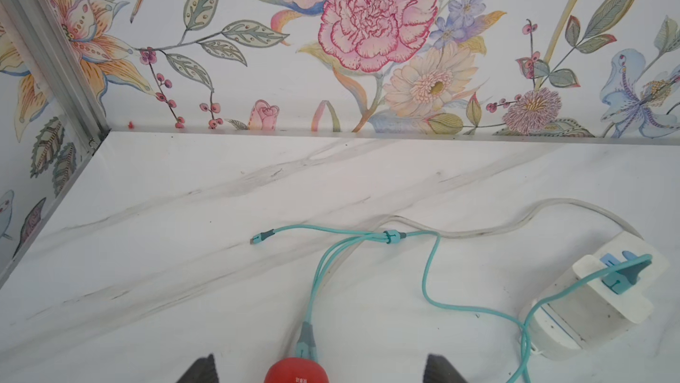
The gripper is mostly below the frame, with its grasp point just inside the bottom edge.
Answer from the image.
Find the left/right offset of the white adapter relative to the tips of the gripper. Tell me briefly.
Estimate: 22.2 centimeters to the right.
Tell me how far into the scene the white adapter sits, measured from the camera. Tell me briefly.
25.8 centimeters from the camera.
